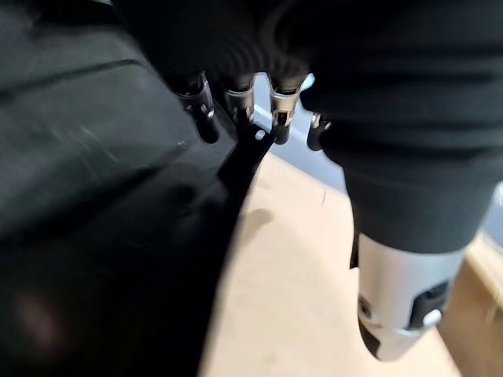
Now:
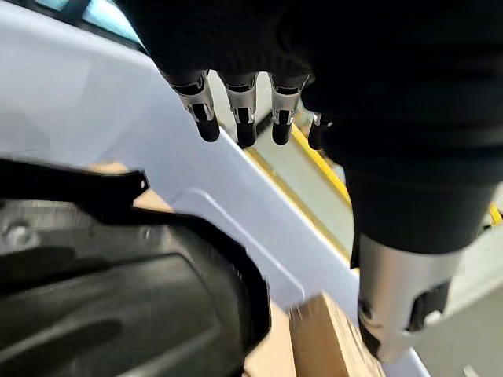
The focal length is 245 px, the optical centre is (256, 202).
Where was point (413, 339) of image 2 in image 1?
on the gripper
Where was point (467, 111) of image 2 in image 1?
on the gripper
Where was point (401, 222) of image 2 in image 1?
on the gripper
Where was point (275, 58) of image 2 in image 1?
on the gripper
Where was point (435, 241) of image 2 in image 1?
on the gripper
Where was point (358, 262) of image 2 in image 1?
on the gripper
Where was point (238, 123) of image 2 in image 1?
on the gripper
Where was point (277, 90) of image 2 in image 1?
on the gripper
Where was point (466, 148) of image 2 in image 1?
on the gripper
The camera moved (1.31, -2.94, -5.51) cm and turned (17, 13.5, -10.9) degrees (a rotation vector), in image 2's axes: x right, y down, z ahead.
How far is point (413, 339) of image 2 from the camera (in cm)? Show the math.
In image 1: it moves with the camera, so can't triangulate
Depth by eye ~ 6.7 cm
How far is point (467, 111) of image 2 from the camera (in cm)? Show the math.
In image 1: it moves with the camera, so can't triangulate
Depth by eye ~ 4.1 cm
